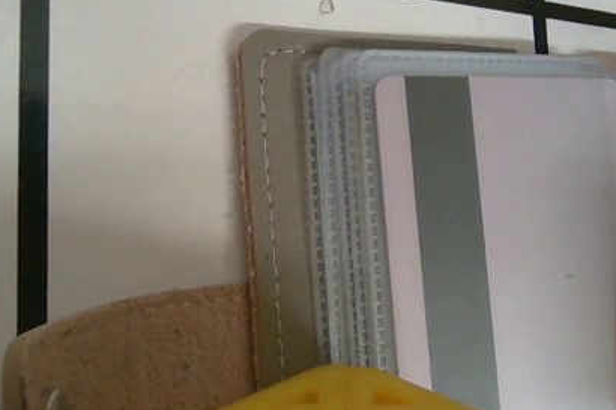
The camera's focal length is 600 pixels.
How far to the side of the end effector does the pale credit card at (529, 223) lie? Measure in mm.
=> 34 millimetres right, roughly.
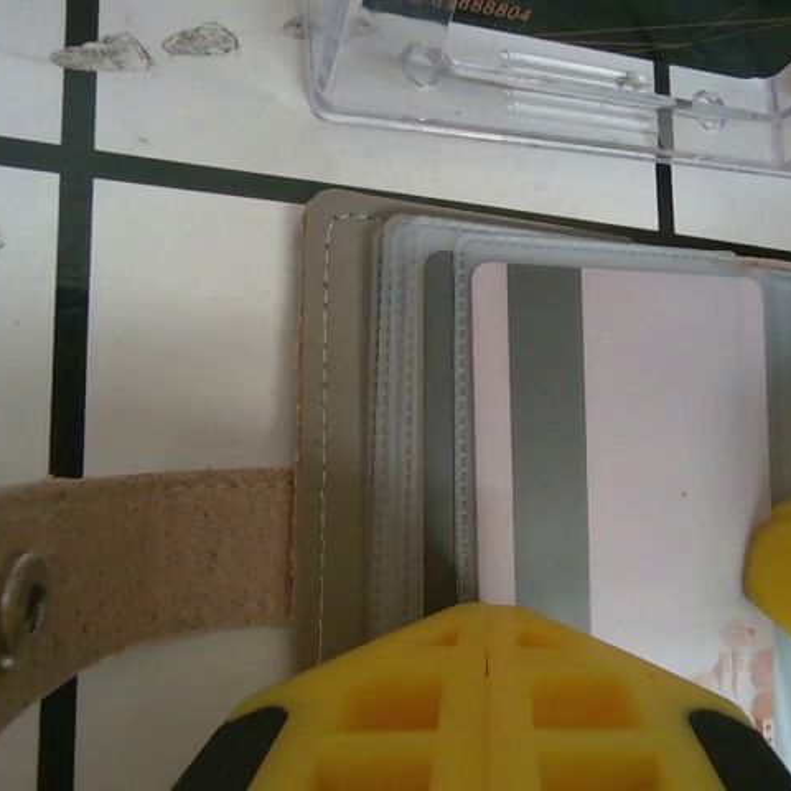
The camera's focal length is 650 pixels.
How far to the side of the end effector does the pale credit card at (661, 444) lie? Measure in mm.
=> 29 millimetres right, roughly.
